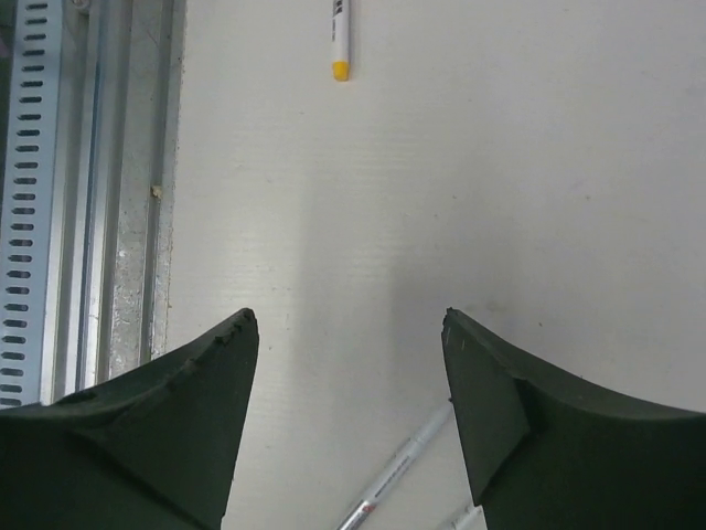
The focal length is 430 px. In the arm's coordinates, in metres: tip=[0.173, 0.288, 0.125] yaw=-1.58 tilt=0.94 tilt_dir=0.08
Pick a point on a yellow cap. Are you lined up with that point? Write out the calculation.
Yellow cap: pixel (342, 66)
Going straight down, the gripper lands at: (374, 306)
Offset right in the image ≈ -0.018 m
Offset up in the image ≈ 0.143 m
Image right, in the arm's axes = (cos(yaw), sin(yaw)) = (cos(-1.58), sin(-1.58)) = (-0.009, -1.000)
Image up, in the arm's axes = (-sin(yaw), cos(yaw)) = (1.000, -0.009)
Move = offset right × image right + offset up × image up = -0.018 × (-0.009, -1.000) + 0.143 × (1.000, -0.009) = (0.143, 0.017) m
New position = tip + move = (0.173, 0.288) + (0.143, 0.017) = (0.316, 0.305) m
Distance to move = √(0.143² + 0.017²) = 0.144 m
Lined up (within 0.02 m)? 0.144 ≥ 0.02, so no
